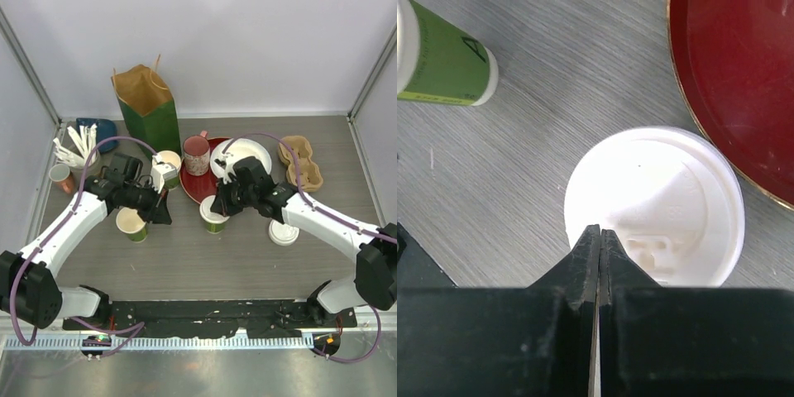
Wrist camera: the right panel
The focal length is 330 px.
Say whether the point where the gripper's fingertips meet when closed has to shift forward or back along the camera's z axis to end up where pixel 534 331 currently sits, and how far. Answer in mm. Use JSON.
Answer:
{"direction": "back", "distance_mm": 116}

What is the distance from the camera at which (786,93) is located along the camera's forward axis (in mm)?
216

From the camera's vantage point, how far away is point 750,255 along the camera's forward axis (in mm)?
239

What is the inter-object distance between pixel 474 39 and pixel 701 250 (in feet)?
0.926

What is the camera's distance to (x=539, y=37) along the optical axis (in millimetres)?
299

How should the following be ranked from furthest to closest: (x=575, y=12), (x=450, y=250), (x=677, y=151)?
(x=450, y=250) > (x=575, y=12) > (x=677, y=151)

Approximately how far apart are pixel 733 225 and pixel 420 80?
0.796 feet

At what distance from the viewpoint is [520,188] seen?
32.3cm

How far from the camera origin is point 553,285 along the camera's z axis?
0.081 metres

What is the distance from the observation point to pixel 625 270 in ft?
0.305

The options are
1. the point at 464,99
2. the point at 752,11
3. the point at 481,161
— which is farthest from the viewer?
the point at 481,161

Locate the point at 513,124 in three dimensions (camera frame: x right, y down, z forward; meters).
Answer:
(-0.081, -0.073, 0.320)

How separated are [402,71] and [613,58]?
0.521 feet

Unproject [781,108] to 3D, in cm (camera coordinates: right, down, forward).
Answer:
(12.9, -6.2, 21.8)

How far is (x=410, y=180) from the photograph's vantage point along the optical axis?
1.283 feet

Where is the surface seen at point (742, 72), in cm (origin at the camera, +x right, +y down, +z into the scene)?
(10.5, -9.0, 22.6)

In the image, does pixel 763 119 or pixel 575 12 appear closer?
pixel 763 119

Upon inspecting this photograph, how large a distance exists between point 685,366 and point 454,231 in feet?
1.238

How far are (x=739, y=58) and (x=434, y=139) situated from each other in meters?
0.319

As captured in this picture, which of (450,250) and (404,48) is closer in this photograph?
(404,48)

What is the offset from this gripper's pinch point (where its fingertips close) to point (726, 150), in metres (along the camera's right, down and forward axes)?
(0.088, -0.051, 0.070)

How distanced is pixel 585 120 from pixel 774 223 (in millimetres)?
173

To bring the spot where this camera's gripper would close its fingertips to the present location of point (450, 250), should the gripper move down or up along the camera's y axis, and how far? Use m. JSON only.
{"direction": "down", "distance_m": 0.042}

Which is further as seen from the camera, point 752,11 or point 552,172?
point 552,172

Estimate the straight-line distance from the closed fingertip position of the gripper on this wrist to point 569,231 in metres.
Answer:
0.024

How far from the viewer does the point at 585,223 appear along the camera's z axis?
0.523 ft

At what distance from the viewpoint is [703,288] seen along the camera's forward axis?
3.5cm
